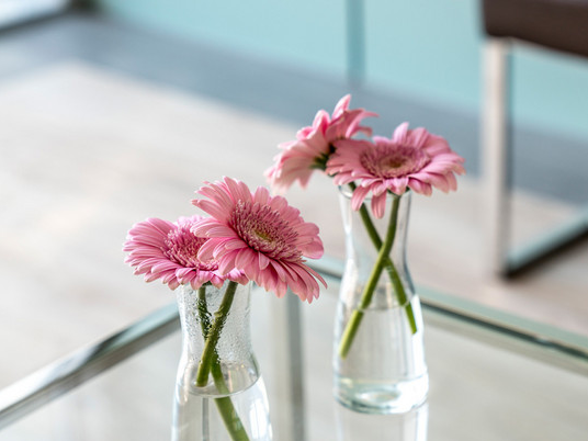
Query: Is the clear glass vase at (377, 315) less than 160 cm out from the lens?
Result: Yes.
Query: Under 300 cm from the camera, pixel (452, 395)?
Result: Yes.
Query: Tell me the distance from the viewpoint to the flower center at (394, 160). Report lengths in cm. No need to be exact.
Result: 107
